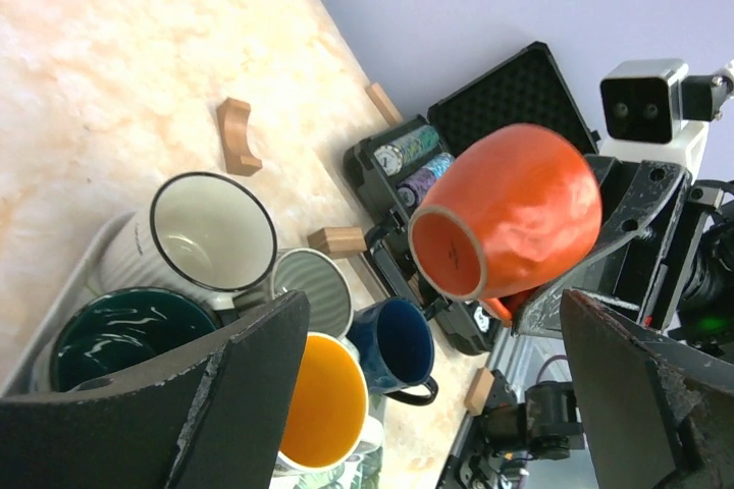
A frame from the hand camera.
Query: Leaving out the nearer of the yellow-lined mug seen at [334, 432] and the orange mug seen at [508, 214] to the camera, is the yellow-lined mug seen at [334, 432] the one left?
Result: yes
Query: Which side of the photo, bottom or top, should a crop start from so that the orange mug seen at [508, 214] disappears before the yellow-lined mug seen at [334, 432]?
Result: top
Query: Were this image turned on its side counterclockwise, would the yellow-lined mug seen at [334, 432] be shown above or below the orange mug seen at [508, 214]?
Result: below
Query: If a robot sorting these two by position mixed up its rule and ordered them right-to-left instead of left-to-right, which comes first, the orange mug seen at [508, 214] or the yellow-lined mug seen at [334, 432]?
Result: the orange mug
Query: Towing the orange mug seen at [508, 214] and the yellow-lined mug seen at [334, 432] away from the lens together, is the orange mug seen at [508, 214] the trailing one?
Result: yes
